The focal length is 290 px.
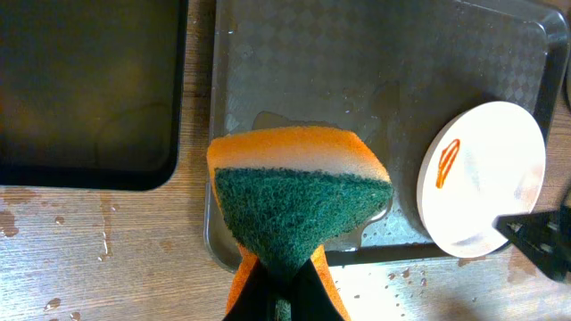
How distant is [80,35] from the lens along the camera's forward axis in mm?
212

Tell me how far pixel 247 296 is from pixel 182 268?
23.4 cm

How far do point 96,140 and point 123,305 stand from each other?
0.150 metres

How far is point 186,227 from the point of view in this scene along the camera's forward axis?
263mm

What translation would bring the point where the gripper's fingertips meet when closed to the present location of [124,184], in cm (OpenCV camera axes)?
(-13.0, -1.5, 13.8)

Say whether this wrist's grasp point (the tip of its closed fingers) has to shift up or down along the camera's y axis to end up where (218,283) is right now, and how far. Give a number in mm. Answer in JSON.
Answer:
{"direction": "down", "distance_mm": 86}

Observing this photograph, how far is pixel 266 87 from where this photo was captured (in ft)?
0.857

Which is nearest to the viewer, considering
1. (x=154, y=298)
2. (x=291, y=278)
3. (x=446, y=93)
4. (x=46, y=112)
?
(x=291, y=278)

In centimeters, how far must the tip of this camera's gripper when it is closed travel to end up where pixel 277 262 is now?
2.6

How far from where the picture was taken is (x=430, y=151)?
326 millimetres

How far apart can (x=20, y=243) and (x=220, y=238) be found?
155mm

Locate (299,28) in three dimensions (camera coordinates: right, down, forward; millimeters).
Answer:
(11, -120, 261)

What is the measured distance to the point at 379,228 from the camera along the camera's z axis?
330 millimetres

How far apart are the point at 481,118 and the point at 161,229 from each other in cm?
36.6

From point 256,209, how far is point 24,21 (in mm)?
247

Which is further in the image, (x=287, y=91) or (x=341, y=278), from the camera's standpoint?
(x=341, y=278)

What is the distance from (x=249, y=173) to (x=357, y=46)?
0.256 m

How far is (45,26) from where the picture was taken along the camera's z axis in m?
0.205

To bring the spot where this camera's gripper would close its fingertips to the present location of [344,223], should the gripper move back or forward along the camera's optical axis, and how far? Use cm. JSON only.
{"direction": "back", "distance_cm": 2.4}

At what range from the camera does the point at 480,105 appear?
323 millimetres

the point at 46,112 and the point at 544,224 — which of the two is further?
the point at 544,224

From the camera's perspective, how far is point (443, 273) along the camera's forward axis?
37.6 centimetres

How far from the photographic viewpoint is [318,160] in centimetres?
6.7

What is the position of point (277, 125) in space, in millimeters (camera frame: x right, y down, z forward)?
(-8, -34, 271)

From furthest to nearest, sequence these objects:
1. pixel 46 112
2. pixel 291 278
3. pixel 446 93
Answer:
pixel 446 93
pixel 46 112
pixel 291 278

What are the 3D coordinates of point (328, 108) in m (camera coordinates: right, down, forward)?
(0.041, -0.052, 0.283)

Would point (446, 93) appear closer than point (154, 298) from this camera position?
No
